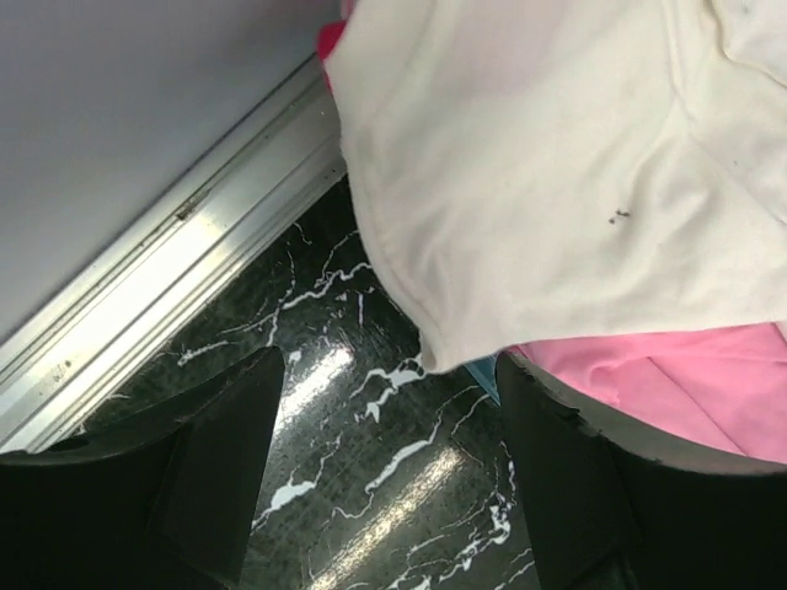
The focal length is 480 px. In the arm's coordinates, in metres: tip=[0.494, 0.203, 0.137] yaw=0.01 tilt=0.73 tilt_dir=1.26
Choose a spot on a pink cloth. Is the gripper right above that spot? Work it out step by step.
Pink cloth: at (711, 386)
Spot straight below the gripper: (333, 296)
Offset right in the image ≈ 0.167 m
Offset up in the image ≈ -0.035 m
Image right, in the arm's axes = (cos(yaw), sin(yaw)) = (cos(0.01), sin(0.01)) = (1.000, 0.010)
Image up, in the arm's axes = (-sin(yaw), cos(yaw)) = (-0.010, 1.000)
Move = offset right · image right + offset up · image up = 0.167 · (1.000, 0.010) + (-0.035) · (-0.010, 1.000) = (0.167, -0.033) m
Target = tip + move = (0.494, 0.203) + (0.167, -0.033) = (0.661, 0.170) m
Length of the move = √(0.167² + (-0.033)²) = 0.170 m
Lined up (within 0.02 m)? 0.170 ≥ 0.02, so no
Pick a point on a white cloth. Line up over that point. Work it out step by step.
White cloth: at (567, 165)
Spot straight below the gripper: (333, 296)
Offset right in the image ≈ 0.081 m
Offset up in the image ≈ 0.065 m
Image right, in the arm's axes = (cos(yaw), sin(yaw)) = (cos(0.01), sin(0.01)) = (1.000, 0.010)
Image up, in the arm's axes = (-sin(yaw), cos(yaw)) = (-0.010, 1.000)
Move = offset right · image right + offset up · image up = 0.081 · (1.000, 0.010) + 0.065 · (-0.010, 1.000) = (0.080, 0.066) m
Target = tip + move = (0.494, 0.203) + (0.080, 0.066) = (0.574, 0.269) m
Length of the move = √(0.080² + 0.066²) = 0.104 m
Lined up to begin with (within 0.02 m)? 0.104 ≥ 0.02, so no
